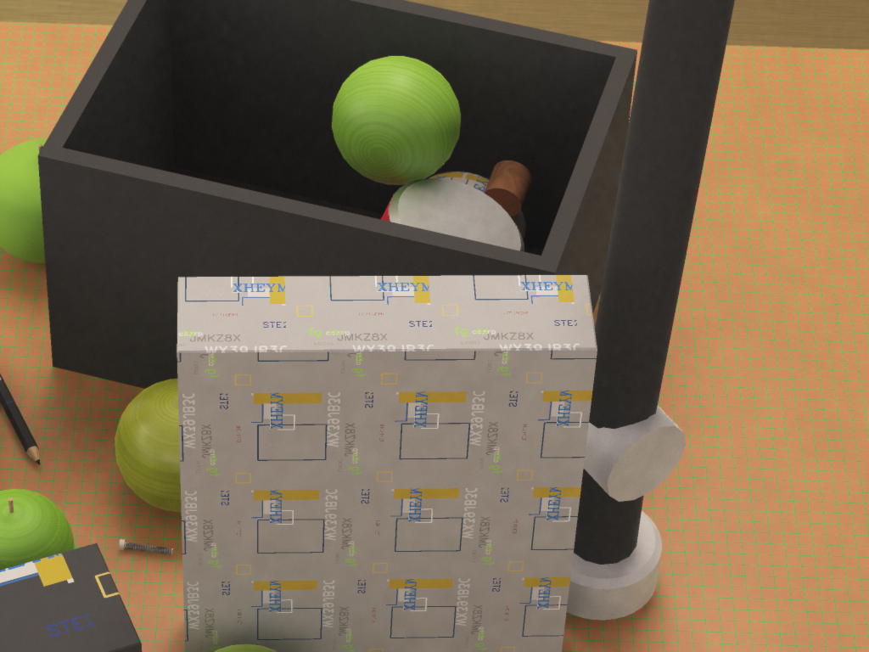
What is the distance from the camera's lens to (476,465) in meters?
1.469

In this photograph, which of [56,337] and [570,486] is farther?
[56,337]

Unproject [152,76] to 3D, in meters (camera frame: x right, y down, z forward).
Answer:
(-0.173, -0.153, 1.786)

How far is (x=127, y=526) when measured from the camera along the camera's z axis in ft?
5.474

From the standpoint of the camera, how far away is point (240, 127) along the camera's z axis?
184.2 cm

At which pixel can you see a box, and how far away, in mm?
(381, 460), 1462 mm

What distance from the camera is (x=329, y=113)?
5.947 feet

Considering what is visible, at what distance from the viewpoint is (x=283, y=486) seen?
1472 mm

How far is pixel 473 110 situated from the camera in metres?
1.778

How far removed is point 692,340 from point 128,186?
0.379 meters

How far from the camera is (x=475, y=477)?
1.475 metres

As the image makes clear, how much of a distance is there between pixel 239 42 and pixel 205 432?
0.419 metres

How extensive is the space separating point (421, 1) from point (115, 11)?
32.0 centimetres

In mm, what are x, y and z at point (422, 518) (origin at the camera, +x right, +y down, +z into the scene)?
(-6, 99, 1495)

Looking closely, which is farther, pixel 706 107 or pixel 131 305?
pixel 131 305

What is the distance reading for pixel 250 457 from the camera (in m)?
1.455

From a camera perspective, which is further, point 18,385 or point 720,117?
point 720,117

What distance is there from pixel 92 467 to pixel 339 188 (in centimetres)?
26.8
